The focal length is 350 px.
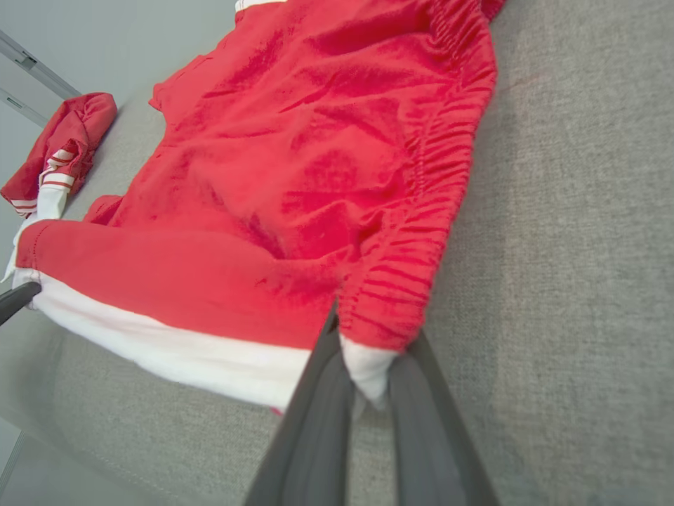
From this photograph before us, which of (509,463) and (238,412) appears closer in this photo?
(509,463)

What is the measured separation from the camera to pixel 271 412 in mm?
130

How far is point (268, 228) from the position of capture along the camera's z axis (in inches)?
5.51

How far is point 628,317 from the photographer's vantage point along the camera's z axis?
0.258ft

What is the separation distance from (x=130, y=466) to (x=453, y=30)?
246 millimetres

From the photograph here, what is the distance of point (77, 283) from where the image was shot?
208 mm

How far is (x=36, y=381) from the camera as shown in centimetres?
26.3

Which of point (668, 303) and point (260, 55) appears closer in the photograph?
point (668, 303)

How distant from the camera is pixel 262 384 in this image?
0.118m

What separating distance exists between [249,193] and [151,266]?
0.063 m

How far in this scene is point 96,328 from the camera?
7.03 inches

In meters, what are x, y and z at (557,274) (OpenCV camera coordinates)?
(0.060, 0.006, 0.091)

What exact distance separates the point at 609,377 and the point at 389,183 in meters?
0.084

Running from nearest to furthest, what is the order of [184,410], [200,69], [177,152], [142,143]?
1. [184,410]
2. [177,152]
3. [200,69]
4. [142,143]

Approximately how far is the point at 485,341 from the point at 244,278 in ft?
0.297

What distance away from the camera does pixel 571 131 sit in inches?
4.04

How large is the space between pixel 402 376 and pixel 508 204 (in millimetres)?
68

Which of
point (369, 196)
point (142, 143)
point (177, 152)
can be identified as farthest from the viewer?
point (142, 143)

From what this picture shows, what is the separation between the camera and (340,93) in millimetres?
159

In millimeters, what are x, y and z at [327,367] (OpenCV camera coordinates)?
(-2, 23, 70)

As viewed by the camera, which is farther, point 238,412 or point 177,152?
point 177,152

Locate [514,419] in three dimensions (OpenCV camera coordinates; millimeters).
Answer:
(46, 43, 86)

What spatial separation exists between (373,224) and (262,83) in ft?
0.444
